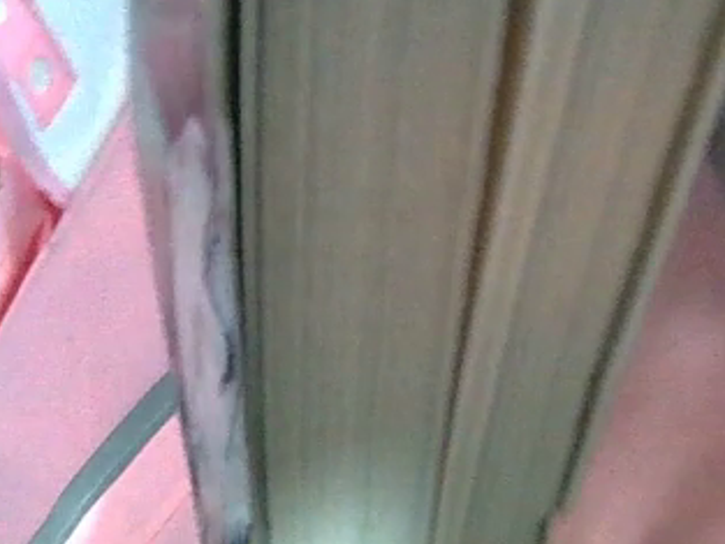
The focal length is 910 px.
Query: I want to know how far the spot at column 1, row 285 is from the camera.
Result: 13.0 inches
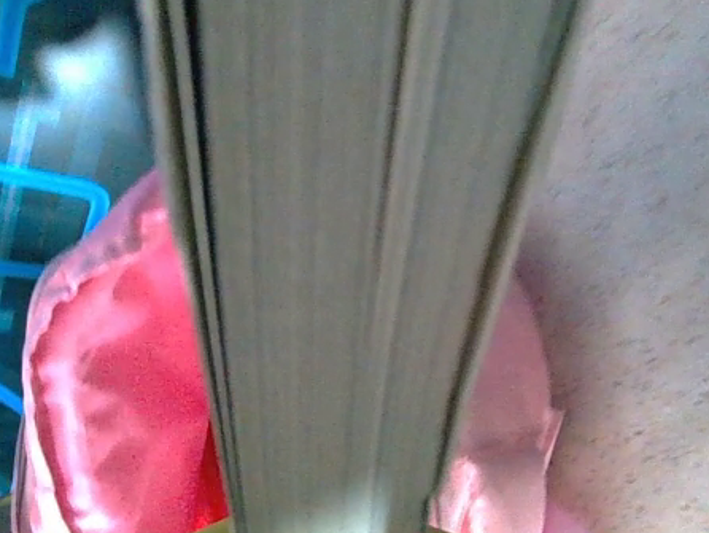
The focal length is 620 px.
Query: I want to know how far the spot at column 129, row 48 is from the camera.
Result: 20.2 inches
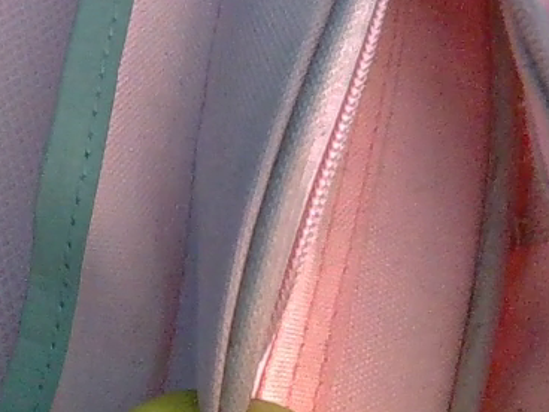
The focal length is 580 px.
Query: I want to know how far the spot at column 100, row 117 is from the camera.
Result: 3.7 inches
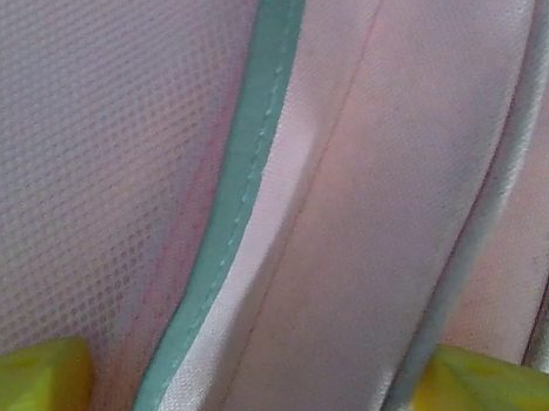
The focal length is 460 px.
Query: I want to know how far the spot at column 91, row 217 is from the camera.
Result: 3.3 inches
